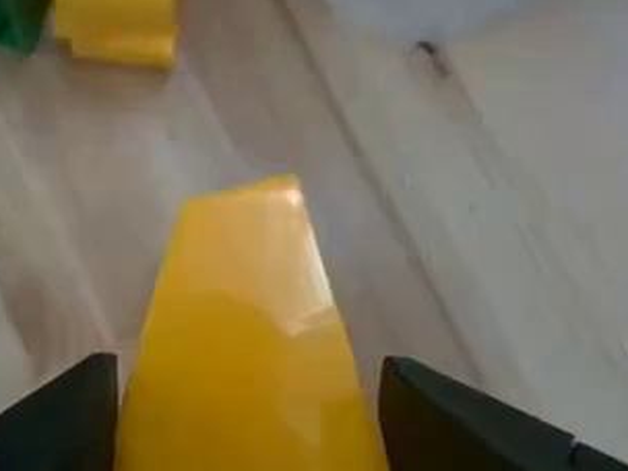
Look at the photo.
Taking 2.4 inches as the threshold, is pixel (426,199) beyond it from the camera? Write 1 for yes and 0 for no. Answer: 1
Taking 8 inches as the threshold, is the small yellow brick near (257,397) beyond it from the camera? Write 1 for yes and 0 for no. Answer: 0
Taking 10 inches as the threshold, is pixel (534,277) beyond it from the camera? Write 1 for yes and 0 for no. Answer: 0
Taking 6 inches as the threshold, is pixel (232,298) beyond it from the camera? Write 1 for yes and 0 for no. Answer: 0
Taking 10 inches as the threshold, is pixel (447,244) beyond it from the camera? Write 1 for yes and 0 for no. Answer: 0
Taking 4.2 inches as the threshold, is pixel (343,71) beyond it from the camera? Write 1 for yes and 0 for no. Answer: 1
